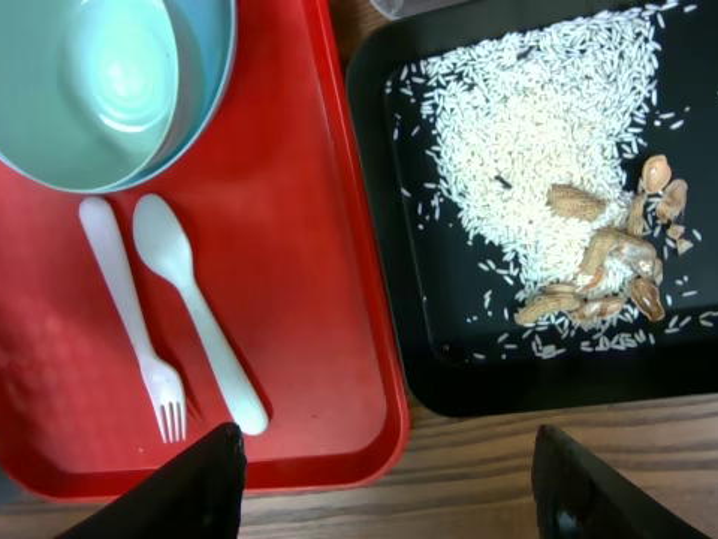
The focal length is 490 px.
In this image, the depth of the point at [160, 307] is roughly 307 mm.
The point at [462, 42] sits 230 mm from the camera.
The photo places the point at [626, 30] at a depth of 214 mm.
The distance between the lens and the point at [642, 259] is 231 mm.
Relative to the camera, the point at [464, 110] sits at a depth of 238 mm.
